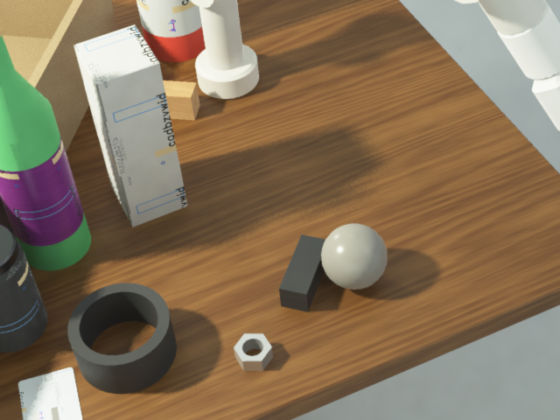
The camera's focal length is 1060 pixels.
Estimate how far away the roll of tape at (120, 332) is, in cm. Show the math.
Real span ≈ 10.8 cm
Edge pixels: (107, 286), (137, 391)
Apparent span = √((137 - 107)² + (391 - 286)²) = 109 px
Depth = focal length · real span / apparent span = 1060 · 10.8 / 109 = 105.0 cm
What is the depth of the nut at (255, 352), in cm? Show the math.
Real span ≈ 3.5 cm
Edge pixels: (234, 352), (271, 352)
Apparent span = 271 - 234 = 37 px
Depth = focal length · real span / apparent span = 1060 · 3.5 / 37 = 100.3 cm
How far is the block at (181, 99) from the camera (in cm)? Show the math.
Real span ≈ 4.4 cm
Edge pixels: (181, 81), (181, 118)
Apparent span = 118 - 81 = 37 px
Depth = focal length · real span / apparent span = 1060 · 4.4 / 37 = 126.1 cm
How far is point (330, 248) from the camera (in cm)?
104.8
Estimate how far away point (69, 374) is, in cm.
103.3
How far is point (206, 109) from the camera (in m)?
1.288
